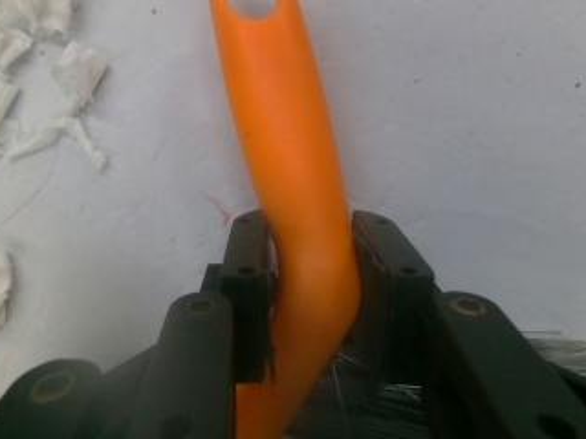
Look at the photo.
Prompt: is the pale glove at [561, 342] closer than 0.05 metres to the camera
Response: This image doesn't seem to have a pale glove in it.

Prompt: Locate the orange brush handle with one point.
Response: [299, 183]

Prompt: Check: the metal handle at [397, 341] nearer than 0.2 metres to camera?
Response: I'd need a view that shows the metal handle, and this one doesn't.

